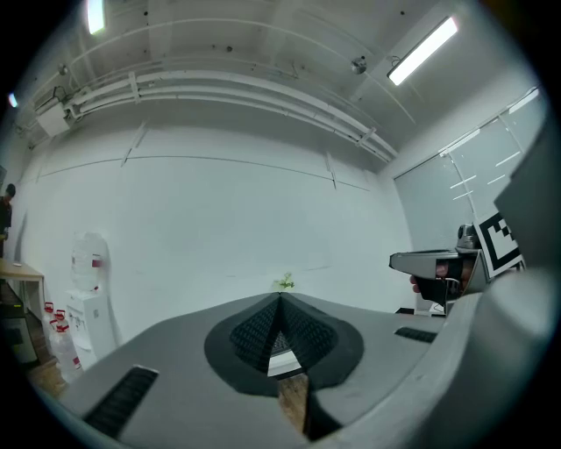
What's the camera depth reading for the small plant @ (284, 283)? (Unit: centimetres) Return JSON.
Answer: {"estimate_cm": 118}
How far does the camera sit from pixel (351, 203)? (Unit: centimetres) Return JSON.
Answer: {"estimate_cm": 193}
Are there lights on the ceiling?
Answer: Yes, there are bright lights on the ceiling.
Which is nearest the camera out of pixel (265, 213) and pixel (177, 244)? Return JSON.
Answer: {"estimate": "pixel (177, 244)"}
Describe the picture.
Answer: A fisheye view past a grey gripper with dark fingers shows a room with a large white wall, a water dispenser on the left, ceiling lights, and a similar grey device with a black-and-white marker on the right.
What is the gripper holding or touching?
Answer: The gripper's dark fingers appear to be touching a brown, wood-like piece at their lower edge, though it isn't clear whether they are gripping it.
